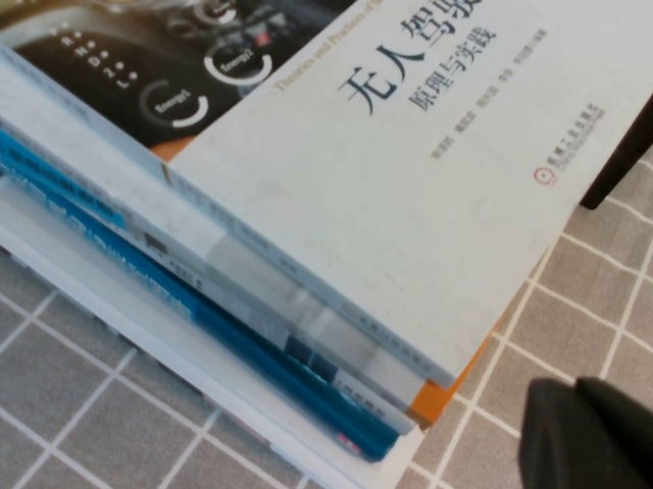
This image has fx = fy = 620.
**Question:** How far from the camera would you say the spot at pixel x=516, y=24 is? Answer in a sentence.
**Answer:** The distance from the camera to the spot at pixel x=516, y=24 is 23.2 cm.

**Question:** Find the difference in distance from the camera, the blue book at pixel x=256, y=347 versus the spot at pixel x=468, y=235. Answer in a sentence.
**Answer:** Along the optical axis, the blue book at pixel x=256, y=347 is offset behind the spot at pixel x=468, y=235 by 4.1 cm.

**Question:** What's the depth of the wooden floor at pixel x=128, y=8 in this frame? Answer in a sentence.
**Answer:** I can't find the wooden floor in this picture.

